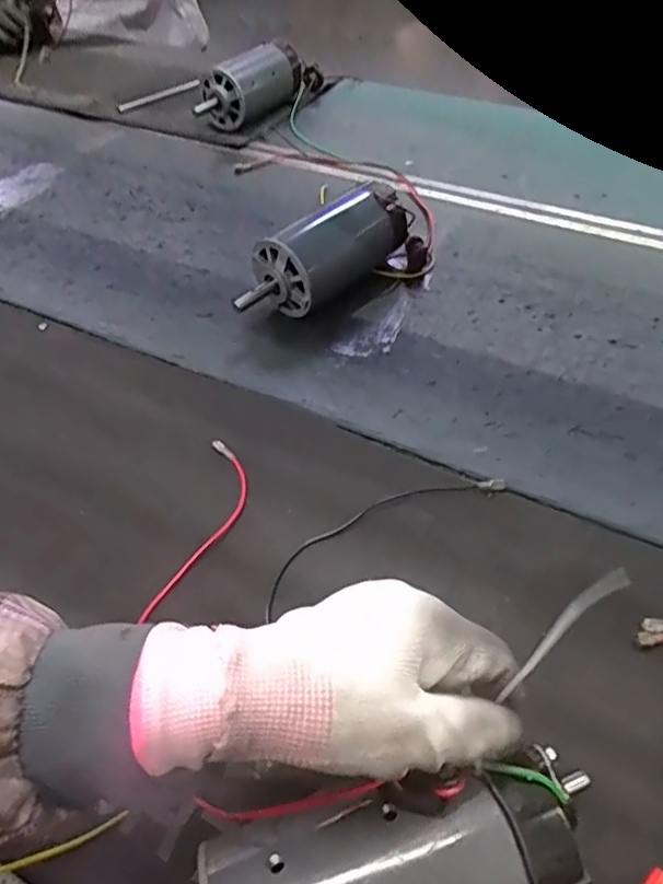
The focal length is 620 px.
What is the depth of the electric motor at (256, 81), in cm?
93.7
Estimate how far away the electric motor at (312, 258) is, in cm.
62.5
